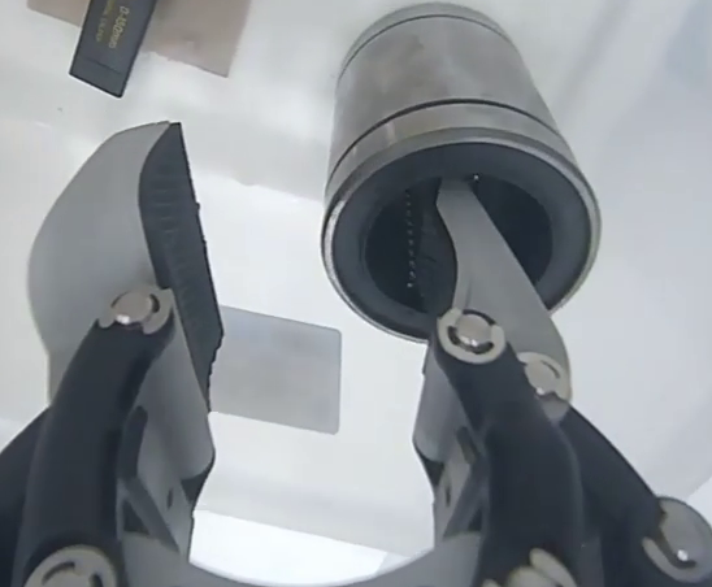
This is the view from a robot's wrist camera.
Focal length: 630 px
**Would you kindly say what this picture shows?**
A two-fingered gripper reaches over a pale surface, with one finger inside the opening of a hollow metal cylinder.

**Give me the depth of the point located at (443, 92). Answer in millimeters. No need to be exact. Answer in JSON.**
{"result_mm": 115}

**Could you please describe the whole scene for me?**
A grey and black gripper with two jaws is seen from above a pale, glossy surface. Its right finger extends into the dark opening of a silvery metal cylinder, while its left finger is outside it. A flat grey rectangle lies between the jaws, and a dark object with gold-coloured markings sits on a brownish patch at the top left.

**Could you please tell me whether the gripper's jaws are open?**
Yes, the gripper's two jaws are spread apart.

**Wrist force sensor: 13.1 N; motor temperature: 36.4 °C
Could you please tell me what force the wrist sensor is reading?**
The wrist force sensor is reading 13.1 N.

